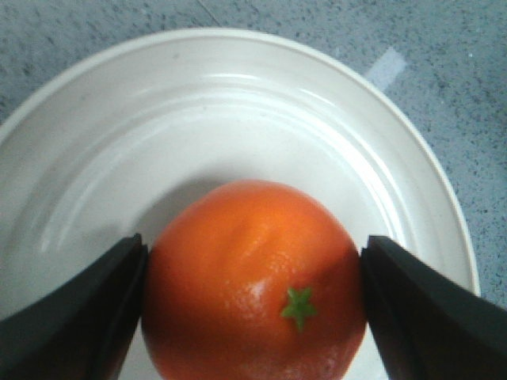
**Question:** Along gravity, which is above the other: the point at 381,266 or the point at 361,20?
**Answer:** The point at 381,266.

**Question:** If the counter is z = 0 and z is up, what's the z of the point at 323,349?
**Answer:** 2.6 in.

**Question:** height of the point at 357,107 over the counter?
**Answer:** 0.7 in.

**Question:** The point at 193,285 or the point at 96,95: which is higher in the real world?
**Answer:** The point at 193,285.

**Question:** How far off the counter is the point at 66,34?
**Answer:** 0.0 in.

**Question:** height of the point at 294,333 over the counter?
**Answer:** 2.7 in.

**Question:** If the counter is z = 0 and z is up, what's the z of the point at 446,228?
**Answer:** 0.8 in.

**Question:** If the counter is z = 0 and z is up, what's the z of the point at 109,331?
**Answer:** 2.2 in.

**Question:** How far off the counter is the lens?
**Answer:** 6.2 in.

